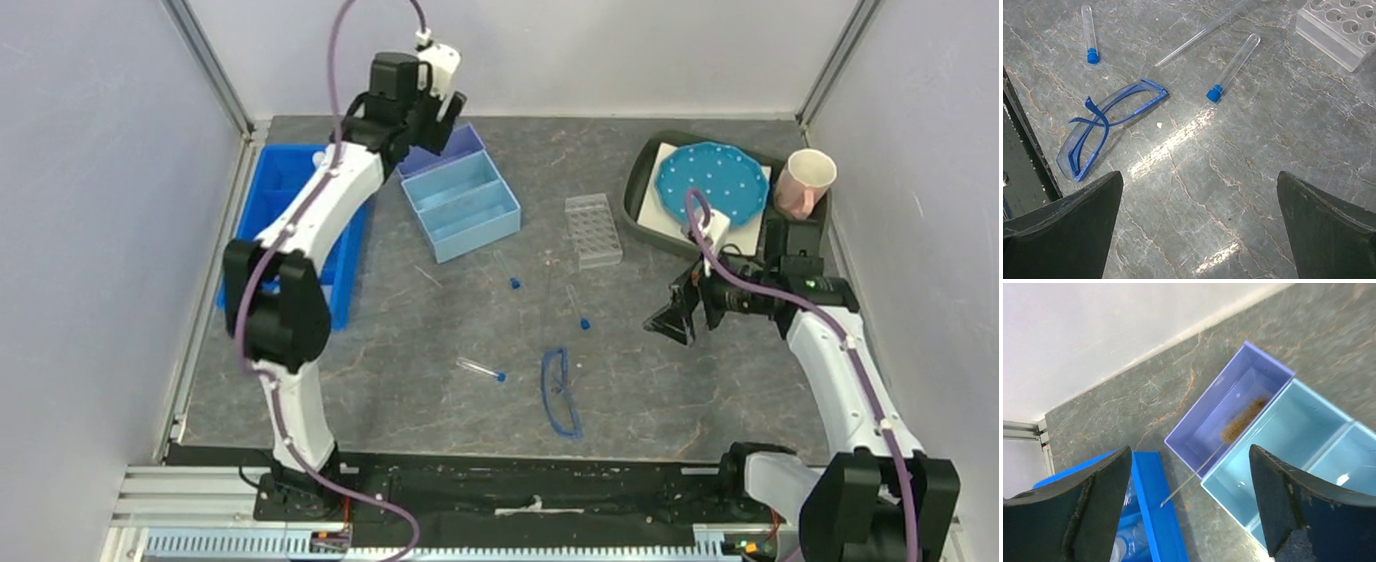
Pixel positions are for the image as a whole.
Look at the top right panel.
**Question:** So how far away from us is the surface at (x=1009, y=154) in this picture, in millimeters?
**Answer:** around 374 millimeters

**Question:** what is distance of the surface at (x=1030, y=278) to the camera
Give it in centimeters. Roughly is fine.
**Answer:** around 7 centimeters

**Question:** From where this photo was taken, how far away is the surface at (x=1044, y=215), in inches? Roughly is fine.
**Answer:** around 4 inches

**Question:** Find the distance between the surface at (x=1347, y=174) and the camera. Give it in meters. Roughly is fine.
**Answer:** around 0.25 meters

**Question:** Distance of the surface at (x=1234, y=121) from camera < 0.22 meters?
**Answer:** no

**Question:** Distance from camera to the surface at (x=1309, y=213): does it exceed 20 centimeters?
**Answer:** no

